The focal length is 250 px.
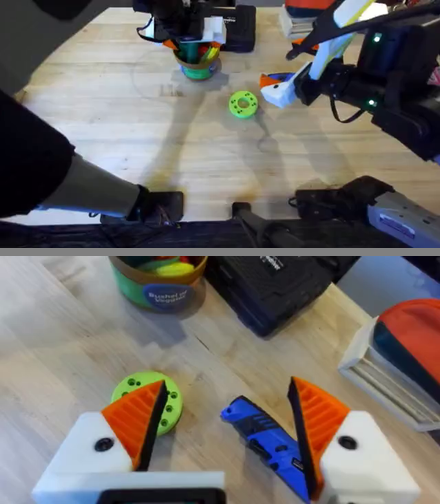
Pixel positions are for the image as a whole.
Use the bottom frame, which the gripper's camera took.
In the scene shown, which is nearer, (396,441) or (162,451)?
(162,451)

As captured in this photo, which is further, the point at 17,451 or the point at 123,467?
the point at 17,451

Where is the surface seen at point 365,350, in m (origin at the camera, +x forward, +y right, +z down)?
(0.409, 0.232, -0.042)

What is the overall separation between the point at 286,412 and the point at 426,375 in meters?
0.220

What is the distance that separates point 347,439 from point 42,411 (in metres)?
0.335

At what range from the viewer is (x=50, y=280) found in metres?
0.370

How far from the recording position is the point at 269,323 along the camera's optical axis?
38.6 centimetres

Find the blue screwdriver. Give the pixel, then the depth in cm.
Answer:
(268, 443), 32.8 cm

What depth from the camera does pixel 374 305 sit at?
1245 millimetres

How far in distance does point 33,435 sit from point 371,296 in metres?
1.411

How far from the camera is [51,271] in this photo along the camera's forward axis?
1.233ft

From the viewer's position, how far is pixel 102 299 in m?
0.381

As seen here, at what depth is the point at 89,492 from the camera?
4.45 inches

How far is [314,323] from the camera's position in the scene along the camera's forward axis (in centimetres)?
47.2

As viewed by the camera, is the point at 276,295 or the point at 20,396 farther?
the point at 276,295

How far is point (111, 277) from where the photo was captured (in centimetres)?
39.7

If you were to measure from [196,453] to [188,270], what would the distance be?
240 millimetres

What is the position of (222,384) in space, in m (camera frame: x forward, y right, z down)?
(0.381, -0.001, 0.011)
